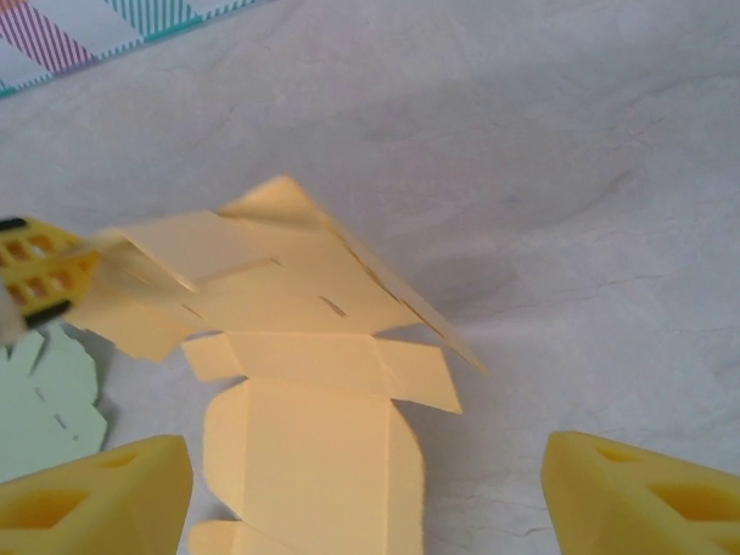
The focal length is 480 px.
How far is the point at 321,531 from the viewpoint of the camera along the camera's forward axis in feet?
0.960

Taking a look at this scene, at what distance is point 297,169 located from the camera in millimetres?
408

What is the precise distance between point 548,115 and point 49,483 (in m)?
0.347

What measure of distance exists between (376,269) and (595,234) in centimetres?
17.9

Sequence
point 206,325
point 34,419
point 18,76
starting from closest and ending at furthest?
point 206,325 < point 34,419 < point 18,76

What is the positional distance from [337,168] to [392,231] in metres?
0.079

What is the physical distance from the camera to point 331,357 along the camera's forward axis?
275mm

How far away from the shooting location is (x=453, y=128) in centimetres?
36.1

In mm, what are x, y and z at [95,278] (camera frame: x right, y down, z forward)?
(-169, 0, 288)

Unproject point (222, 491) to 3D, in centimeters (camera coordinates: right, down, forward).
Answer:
(-11.0, 15.8, 34.9)

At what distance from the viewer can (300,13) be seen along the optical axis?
0.462 m

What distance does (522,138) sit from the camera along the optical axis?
1.106ft

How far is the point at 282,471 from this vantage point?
317mm

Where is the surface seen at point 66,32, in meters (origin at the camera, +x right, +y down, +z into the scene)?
(-0.373, -0.301, 0.572)

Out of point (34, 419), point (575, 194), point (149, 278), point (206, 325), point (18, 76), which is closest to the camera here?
point (149, 278)

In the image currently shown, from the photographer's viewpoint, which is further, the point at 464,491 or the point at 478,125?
the point at 478,125

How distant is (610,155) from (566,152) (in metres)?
0.027

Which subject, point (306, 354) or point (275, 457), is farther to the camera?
point (275, 457)

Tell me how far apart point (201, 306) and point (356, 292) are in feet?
0.458

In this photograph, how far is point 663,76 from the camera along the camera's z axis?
0.311 meters

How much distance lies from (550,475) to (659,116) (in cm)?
29.6

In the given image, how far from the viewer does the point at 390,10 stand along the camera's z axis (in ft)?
1.371

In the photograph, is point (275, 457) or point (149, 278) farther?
point (275, 457)
